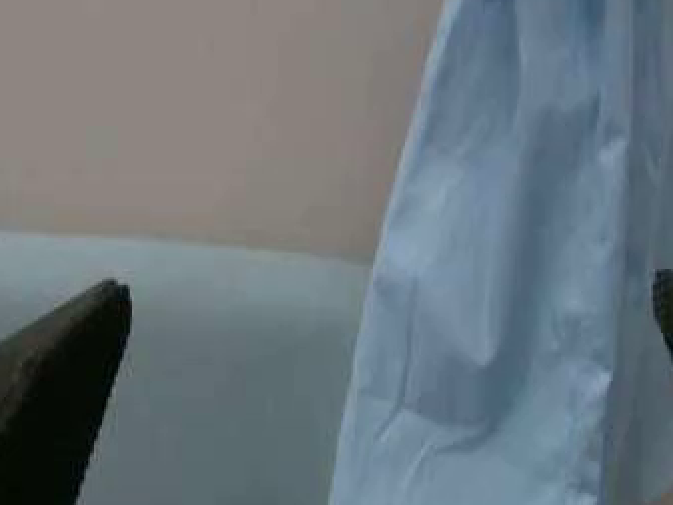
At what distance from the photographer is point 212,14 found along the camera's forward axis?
67.0 cm

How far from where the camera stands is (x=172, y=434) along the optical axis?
0.612 meters

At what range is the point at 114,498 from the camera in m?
0.617

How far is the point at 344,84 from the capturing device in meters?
0.686

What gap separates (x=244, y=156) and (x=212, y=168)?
0.035 meters

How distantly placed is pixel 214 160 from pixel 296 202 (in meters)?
0.092

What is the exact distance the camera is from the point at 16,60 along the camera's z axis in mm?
663

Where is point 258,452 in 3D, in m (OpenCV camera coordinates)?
(-0.074, 0.143, 0.613)

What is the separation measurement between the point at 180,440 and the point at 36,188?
25.7 centimetres

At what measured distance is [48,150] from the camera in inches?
26.68

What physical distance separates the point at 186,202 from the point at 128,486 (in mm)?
226

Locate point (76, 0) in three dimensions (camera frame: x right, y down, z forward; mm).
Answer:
(-259, -188, 659)

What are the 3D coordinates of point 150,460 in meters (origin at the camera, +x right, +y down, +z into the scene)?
(-0.178, 0.149, 0.614)

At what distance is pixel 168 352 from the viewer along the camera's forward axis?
61.4cm

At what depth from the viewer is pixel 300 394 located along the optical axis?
23.99 inches

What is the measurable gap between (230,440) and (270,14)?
12.67 inches

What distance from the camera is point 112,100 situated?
67.5 centimetres
